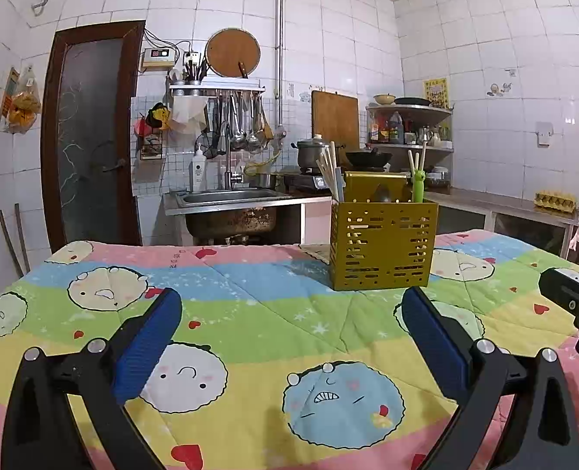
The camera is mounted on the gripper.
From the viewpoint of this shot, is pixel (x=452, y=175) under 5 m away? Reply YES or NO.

YES

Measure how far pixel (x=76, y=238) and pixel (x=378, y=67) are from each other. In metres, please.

2.70

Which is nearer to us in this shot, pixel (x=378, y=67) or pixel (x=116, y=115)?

pixel (x=116, y=115)

